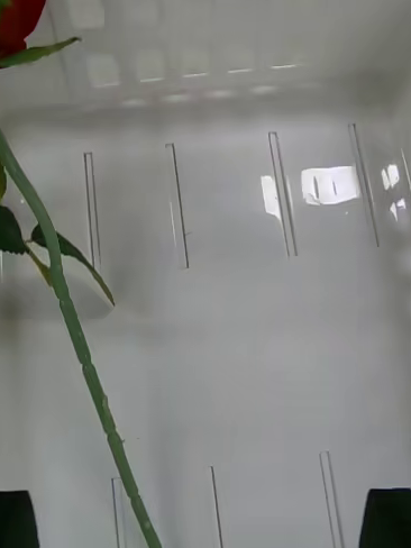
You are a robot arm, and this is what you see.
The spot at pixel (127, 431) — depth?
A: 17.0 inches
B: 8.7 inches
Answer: B: 8.7 inches
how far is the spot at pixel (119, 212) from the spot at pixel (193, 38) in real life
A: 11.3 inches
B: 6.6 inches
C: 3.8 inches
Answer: C: 3.8 inches
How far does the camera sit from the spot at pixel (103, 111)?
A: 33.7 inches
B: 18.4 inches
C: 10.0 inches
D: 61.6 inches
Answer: C: 10.0 inches
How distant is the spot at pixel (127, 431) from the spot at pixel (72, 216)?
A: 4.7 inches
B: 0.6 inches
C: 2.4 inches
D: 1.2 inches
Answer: A: 4.7 inches
